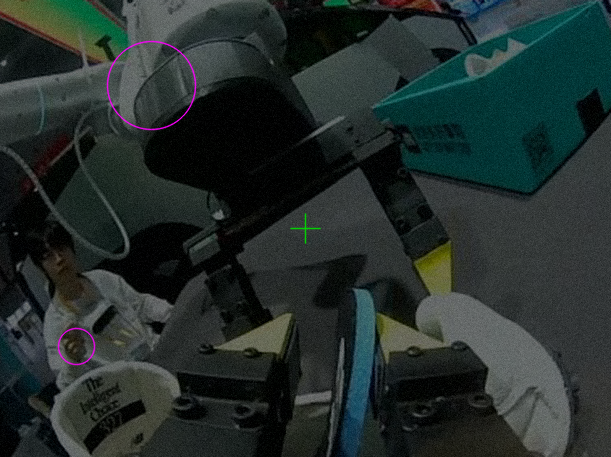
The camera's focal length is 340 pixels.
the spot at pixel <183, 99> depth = 115 millimetres
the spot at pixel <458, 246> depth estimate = 333 millimetres
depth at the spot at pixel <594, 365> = 133 millimetres
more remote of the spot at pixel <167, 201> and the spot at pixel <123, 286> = The spot at pixel <167, 201>
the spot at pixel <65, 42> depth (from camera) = 4109 millimetres
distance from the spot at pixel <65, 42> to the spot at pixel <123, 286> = 5398 millimetres
